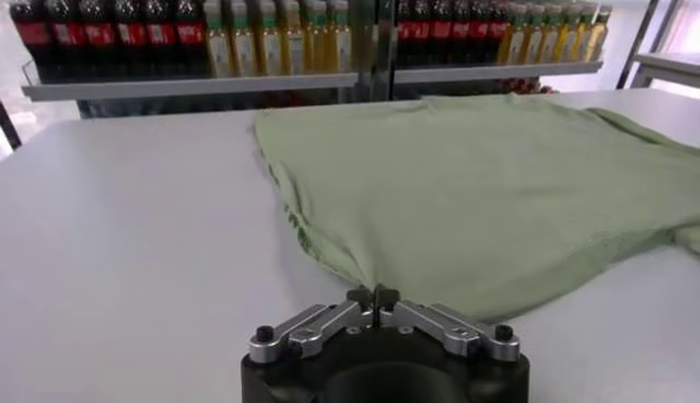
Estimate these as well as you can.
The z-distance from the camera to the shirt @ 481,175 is 415 mm.
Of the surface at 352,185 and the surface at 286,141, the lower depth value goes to the surface at 352,185.
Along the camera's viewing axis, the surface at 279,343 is 157 mm out.
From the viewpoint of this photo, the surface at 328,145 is 477 mm away.
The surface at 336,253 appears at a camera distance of 288 mm.
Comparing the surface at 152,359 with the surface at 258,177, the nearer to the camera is the surface at 152,359.
